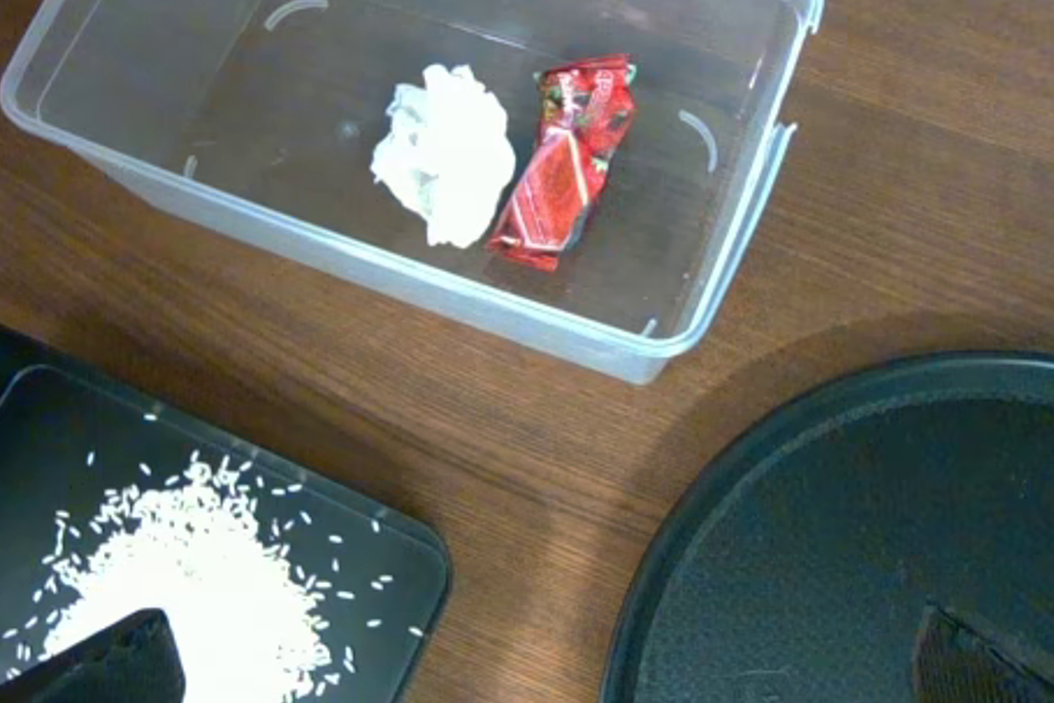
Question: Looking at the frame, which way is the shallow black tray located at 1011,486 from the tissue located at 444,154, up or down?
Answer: Down

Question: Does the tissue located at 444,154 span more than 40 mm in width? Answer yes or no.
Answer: Yes

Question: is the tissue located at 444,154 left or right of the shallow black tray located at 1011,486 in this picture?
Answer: Left

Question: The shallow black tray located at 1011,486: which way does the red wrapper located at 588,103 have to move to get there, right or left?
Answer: Right

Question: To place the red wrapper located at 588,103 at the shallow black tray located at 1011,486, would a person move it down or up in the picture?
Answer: Down

